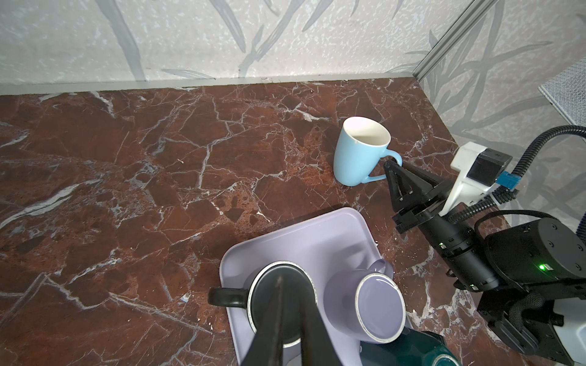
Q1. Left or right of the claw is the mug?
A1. right

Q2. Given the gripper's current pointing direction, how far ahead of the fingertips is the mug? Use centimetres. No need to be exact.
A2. ~26 centimetres

